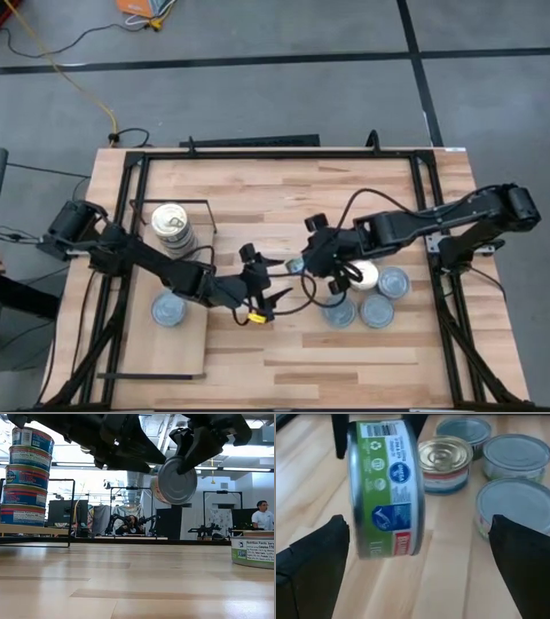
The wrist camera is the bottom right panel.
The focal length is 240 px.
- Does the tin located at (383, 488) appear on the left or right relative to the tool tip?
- The tin located at (383, 488)? left.
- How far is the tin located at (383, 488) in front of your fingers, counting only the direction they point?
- I'd say 10 millimetres.
